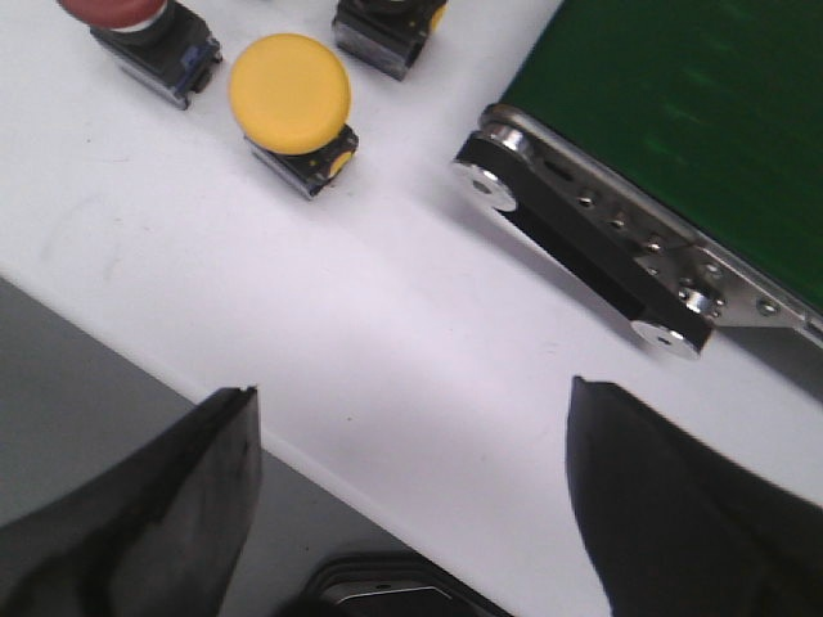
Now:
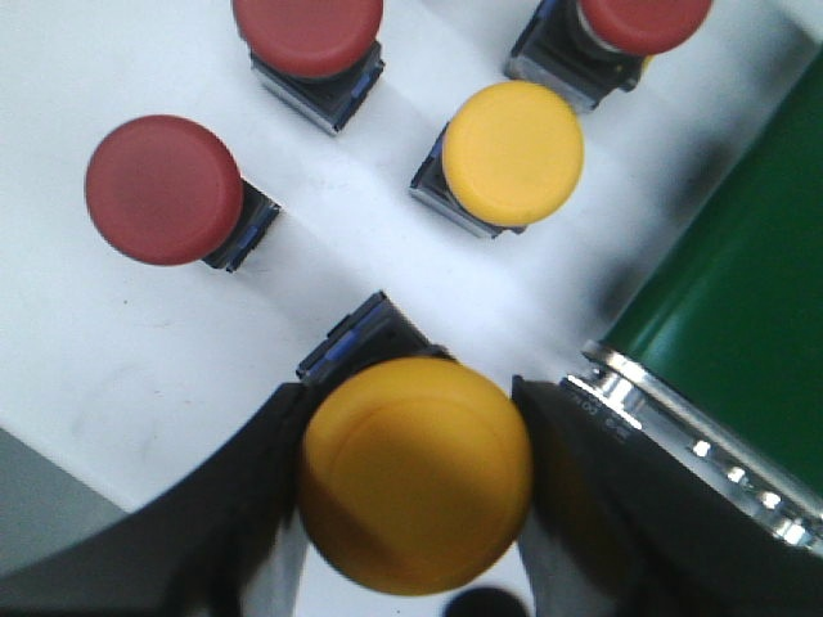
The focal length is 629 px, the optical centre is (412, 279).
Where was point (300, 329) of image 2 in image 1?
[247, 163]
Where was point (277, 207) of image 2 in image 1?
[220, 43]
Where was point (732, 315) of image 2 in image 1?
[603, 71]
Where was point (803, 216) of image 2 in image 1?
out of view
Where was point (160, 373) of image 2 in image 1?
[120, 203]
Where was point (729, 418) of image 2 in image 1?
[608, 158]
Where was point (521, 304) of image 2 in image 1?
[446, 138]
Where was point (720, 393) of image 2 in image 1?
[599, 137]
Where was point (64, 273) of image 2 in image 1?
[34, 115]
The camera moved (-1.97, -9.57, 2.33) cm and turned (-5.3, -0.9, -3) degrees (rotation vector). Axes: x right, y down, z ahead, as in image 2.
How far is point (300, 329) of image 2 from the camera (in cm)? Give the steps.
In image 1: (247, 163)
Lens distortion: small
With the camera's turn undone = (247, 163) rotated by (5.3, 0.9, 3) degrees = (262, 94)
Disparity in y = 94 - 329 = -235 px
Pixels from centre = 94 - 279 = -185 px
Depth = (focal length * move down - pixels from centre * move ahead) / disparity = (629 * (-9.57) - (-185) * 2.33) / (-235) = (-6019.53 - (-431.05)) / (-235) = -5588.48 / (-235) = 23.8 cm
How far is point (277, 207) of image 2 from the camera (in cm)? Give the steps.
In image 1: (220, 43)
Lens distortion: small
With the camera's turn undone = (220, 43) rotated by (5.3, 0.9, 3) degrees = (238, -35)
Disparity in y = -35 - 207 = -242 px
Pixels from centre = -35 - 279 = -314 px
Depth = (focal length * move down - pixels from centre * move ahead) / disparity = (629 * (-9.57) - (-314) * 2.33) / (-242) = (-6019.53 - (-731.62)) / (-242) = -5287.91 / (-242) = 21.9 cm
